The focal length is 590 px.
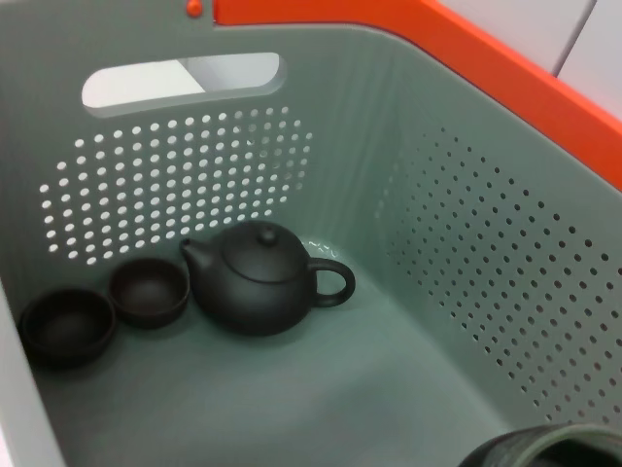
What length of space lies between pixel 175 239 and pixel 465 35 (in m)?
0.216

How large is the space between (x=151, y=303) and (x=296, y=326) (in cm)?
10.1

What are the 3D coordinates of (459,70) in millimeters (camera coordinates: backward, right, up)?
(-340, 82, 95)

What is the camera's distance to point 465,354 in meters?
0.410

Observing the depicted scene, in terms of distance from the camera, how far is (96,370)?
0.359 meters

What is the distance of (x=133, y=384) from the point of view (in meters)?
0.357

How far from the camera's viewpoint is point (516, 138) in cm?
32.5

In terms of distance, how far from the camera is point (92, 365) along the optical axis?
361mm

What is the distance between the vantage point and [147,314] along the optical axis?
0.368 metres

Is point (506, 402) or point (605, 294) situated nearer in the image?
point (605, 294)

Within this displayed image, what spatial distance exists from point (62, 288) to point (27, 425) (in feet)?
0.723

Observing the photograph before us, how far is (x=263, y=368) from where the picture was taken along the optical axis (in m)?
0.386

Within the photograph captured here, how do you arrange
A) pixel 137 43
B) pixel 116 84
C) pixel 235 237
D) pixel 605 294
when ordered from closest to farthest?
pixel 137 43 → pixel 605 294 → pixel 235 237 → pixel 116 84

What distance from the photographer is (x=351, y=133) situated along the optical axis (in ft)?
1.307

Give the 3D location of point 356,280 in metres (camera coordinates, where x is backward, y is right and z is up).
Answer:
(-0.460, 0.031, -0.035)

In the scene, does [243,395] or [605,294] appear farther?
[243,395]

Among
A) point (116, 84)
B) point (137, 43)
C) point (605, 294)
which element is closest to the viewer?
point (137, 43)

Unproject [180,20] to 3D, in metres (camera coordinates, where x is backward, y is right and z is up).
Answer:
(-0.276, -0.063, 0.100)

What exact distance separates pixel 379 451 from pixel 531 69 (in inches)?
9.33

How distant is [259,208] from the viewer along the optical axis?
0.403 m

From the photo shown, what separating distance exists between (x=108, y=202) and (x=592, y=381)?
0.290 metres

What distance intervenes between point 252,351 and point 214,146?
0.141m

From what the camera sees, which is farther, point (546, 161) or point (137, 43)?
point (546, 161)
